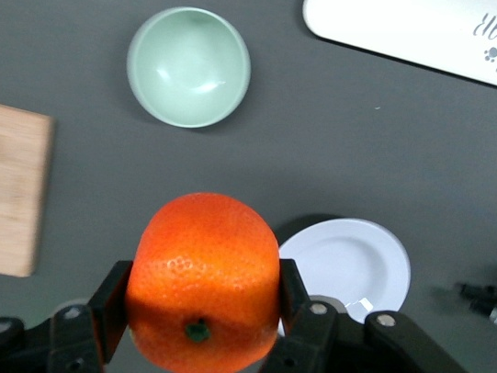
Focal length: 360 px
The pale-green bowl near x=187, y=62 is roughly 14.0 cm across.
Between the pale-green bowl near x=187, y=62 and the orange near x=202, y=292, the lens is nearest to the orange.
